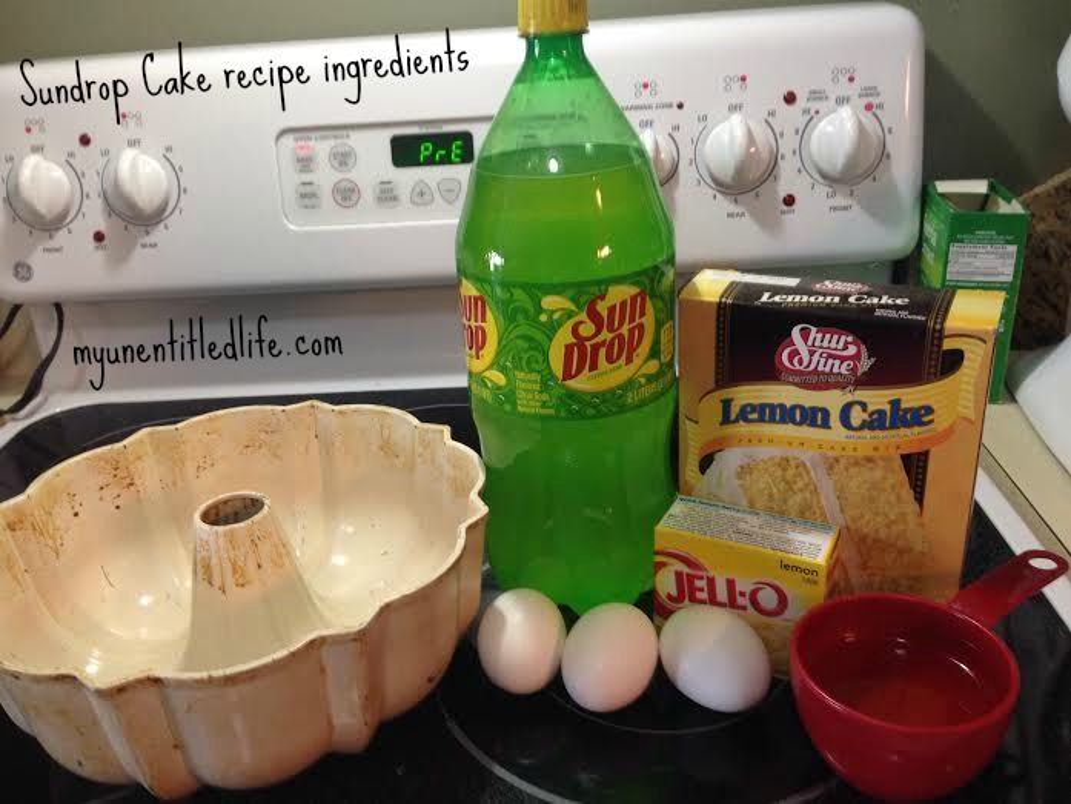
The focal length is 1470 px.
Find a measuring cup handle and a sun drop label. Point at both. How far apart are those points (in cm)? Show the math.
Measuring cup handle: at (1008, 586), depth ≈ 70.1 cm
Sun drop label: at (570, 343), depth ≈ 70.5 cm
Difference in the image plane ≈ 23.8 cm
Depth difference = 70.5 - 70.1 = 0.4 cm
Total distance = √(difference in the image plane² + depth difference²) = √(23.8² + 0.4²) = 23.8 cm
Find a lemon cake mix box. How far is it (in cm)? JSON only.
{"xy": [842, 415], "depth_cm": 71.5}
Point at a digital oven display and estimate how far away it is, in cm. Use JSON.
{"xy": [431, 148], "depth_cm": 91.0}
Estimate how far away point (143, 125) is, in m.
0.915
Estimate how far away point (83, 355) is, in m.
1.015
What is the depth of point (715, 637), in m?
0.689
